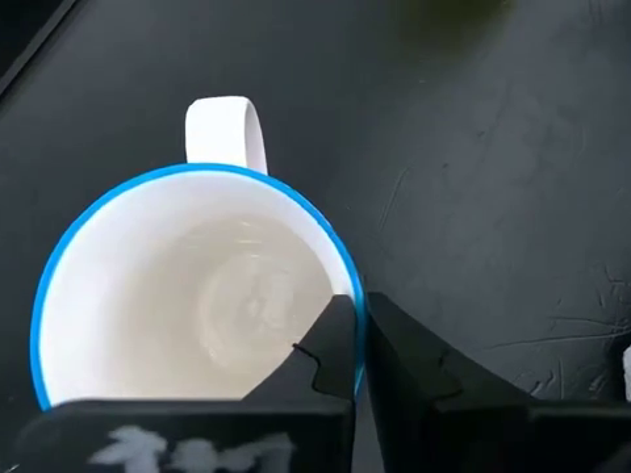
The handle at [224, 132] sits 12.8 centimetres from the camera.
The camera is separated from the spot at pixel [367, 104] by 21.7 centimetres.
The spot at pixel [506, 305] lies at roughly 20.1 centimetres from the camera.
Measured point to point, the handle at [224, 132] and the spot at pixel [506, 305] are 15.4 centimetres apart.
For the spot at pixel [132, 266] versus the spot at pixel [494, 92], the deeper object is the spot at pixel [494, 92].
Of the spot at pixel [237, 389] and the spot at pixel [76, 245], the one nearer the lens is the spot at pixel [76, 245].
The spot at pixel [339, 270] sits 10.4 centimetres from the camera.
